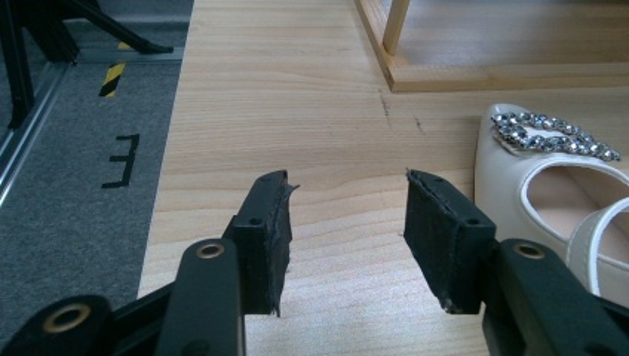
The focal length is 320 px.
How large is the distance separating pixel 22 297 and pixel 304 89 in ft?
3.265

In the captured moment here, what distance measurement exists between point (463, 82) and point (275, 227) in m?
0.230

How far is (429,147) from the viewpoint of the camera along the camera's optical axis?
21.6cm

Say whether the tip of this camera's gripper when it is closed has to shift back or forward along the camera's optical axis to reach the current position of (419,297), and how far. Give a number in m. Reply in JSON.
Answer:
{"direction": "forward", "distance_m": 0.042}

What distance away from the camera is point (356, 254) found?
6.58 inches

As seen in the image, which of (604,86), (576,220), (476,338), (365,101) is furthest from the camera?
(604,86)

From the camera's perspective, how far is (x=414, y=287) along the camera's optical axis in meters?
0.159

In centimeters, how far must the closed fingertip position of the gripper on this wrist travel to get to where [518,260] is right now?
5.9

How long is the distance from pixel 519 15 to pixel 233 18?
0.946ft

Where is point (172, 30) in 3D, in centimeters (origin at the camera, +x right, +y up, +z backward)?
(-66.9, 69.7, -150.8)

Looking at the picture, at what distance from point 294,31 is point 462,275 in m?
0.270

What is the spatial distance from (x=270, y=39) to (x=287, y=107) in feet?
0.291

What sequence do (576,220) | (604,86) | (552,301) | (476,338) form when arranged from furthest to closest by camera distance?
(604,86) → (576,220) → (476,338) → (552,301)

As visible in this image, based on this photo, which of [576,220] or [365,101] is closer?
[576,220]

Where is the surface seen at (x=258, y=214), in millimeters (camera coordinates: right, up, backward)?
(-14, -9, -79)

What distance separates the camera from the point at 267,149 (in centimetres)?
20.6

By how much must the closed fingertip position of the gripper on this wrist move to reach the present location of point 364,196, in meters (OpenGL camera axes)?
(0.019, -0.003, -0.075)

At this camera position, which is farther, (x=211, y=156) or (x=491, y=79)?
(x=491, y=79)

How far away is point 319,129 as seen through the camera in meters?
0.219

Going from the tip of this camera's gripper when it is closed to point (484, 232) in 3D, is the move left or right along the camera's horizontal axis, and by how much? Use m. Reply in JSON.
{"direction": "right", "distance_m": 0.029}

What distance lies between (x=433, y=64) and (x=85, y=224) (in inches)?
41.09

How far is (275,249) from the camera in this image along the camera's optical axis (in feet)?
0.258

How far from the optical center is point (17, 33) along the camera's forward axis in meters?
1.123

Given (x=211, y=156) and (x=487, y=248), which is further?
(x=211, y=156)

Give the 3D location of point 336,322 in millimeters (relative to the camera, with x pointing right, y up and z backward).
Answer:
(10, -66, -147)

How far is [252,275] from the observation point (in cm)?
7.6

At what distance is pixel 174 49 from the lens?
1.446 m
